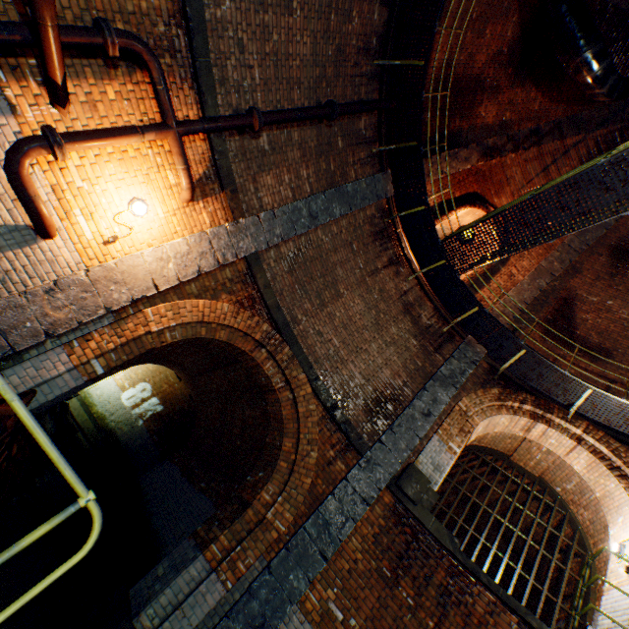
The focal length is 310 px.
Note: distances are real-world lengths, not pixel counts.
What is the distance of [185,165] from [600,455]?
35.1 feet

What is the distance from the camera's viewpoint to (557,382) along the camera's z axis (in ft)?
26.9

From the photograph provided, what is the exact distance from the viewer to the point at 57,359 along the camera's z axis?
441cm

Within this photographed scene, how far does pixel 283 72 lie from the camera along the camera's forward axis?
5.89 m

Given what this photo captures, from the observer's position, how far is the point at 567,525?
9055mm

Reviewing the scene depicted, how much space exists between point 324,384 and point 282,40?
665 cm

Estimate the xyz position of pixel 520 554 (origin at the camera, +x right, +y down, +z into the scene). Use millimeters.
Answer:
(5345, 6238, 8164)

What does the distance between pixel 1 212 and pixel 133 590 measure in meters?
5.86

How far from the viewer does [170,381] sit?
59.5 ft

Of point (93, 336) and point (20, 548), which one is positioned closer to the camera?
point (20, 548)

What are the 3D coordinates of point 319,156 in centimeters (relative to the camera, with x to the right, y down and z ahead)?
(12, -362, 722)

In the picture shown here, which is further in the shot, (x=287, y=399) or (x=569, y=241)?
(x=569, y=241)

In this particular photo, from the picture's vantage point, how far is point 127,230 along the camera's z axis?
16.0 ft

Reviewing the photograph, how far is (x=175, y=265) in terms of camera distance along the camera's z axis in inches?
207

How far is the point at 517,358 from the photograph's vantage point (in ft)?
28.5

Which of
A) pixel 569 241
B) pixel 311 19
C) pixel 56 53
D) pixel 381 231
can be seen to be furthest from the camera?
pixel 569 241

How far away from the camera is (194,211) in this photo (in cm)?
554

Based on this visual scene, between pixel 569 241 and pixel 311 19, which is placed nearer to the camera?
pixel 311 19

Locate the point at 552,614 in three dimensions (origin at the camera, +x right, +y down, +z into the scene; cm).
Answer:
(550, 693, 725)

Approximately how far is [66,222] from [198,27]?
11.1 ft

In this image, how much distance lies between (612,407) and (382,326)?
6469 mm

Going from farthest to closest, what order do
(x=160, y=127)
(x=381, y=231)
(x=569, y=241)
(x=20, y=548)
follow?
(x=569, y=241), (x=381, y=231), (x=160, y=127), (x=20, y=548)

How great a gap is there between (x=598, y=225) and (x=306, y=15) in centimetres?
1114
